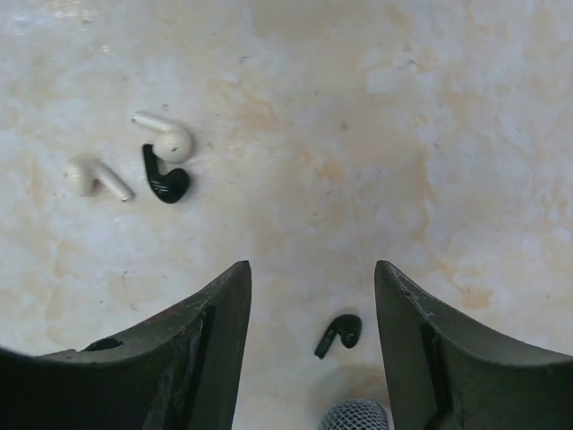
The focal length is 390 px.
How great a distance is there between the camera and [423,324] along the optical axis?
0.083 m

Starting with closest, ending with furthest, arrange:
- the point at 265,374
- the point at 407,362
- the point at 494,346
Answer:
the point at 494,346 < the point at 407,362 < the point at 265,374

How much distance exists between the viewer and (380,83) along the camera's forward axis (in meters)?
0.204

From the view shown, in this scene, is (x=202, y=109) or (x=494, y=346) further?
(x=202, y=109)

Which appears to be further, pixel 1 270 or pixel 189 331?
pixel 1 270

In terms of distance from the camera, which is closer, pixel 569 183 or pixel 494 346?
pixel 494 346

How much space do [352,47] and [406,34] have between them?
3.1 centimetres

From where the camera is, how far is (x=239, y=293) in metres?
0.125

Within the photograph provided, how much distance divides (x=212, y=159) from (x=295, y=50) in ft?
0.230

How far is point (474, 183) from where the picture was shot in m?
0.211

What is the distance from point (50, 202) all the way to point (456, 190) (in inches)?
8.32

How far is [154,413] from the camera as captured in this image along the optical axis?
0.064 meters

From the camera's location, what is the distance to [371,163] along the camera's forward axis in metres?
0.207

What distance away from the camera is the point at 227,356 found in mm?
112

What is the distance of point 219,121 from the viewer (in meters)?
0.201

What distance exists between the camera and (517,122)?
0.686ft

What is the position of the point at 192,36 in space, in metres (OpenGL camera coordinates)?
(-0.046, 0.089, -0.197)

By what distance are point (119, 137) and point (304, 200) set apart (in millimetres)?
97

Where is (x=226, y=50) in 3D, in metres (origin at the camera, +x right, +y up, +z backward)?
(-0.030, 0.083, -0.199)

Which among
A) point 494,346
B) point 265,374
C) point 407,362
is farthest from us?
point 265,374

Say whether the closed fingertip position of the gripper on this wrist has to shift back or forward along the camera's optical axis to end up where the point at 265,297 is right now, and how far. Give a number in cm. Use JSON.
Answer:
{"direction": "forward", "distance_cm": 6.1}

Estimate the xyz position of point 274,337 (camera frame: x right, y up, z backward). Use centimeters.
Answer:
(-0.6, -6.7, -21.2)

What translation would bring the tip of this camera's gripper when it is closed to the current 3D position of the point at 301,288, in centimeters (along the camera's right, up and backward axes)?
(-0.2, -1.9, -6.2)

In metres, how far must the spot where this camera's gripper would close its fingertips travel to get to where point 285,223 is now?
0.062

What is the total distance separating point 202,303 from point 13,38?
176 mm

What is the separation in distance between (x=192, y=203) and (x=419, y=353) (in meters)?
0.148

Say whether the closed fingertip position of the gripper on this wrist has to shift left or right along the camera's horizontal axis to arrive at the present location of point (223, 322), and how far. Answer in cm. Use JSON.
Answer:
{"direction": "left", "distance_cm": 2.7}
